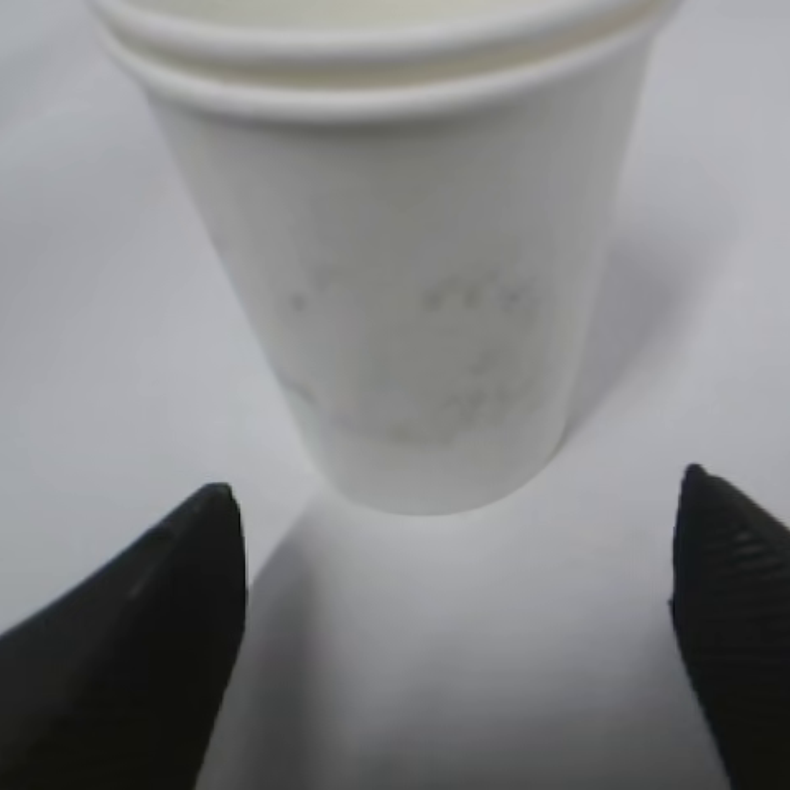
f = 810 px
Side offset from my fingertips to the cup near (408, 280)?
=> left by 0.6 cm
